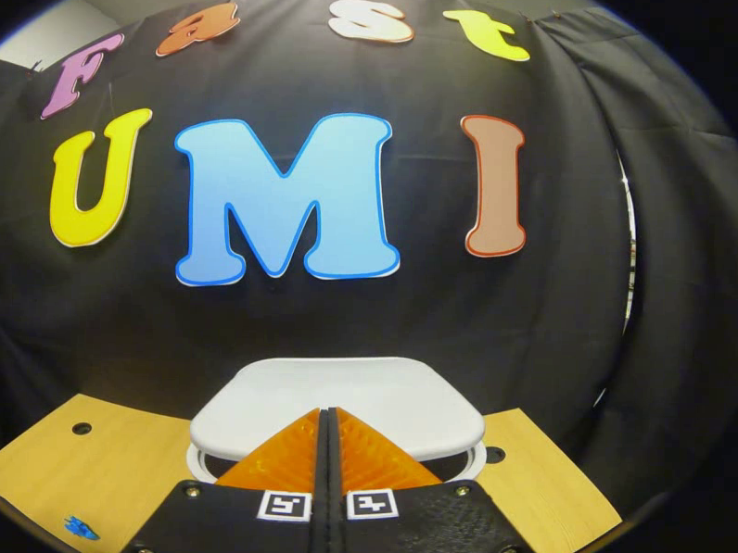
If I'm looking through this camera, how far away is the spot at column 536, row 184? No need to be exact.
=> Roughly 51 cm from the viewpoint.
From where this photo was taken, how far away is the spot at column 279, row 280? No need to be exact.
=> Estimated at 44 cm.
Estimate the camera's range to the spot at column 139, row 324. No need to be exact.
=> About 41 cm from the camera.
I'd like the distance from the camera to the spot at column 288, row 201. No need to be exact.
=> It's roughly 41 cm from the lens.
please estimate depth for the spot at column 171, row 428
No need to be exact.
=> Roughly 44 cm from the viewpoint.
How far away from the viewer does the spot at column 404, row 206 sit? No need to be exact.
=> Its depth is about 46 cm.
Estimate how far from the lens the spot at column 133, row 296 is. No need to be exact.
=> The depth is 40 cm.
